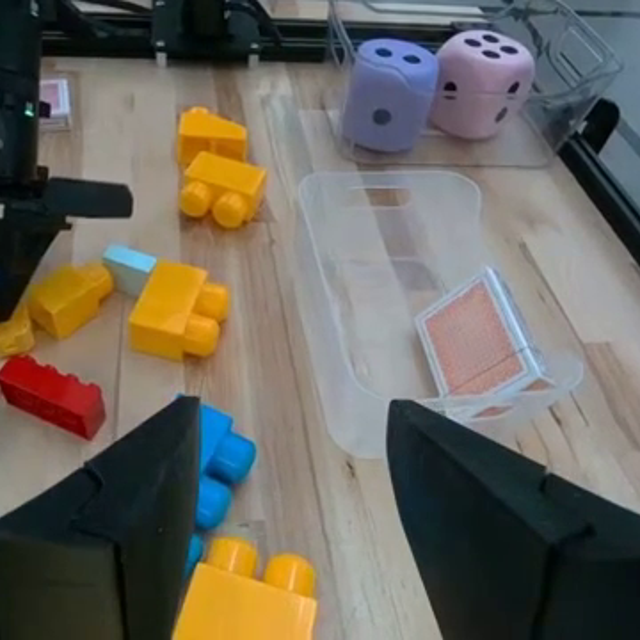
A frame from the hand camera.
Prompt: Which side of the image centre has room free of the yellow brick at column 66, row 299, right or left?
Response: right

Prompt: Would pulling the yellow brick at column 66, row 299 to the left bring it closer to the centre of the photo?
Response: no

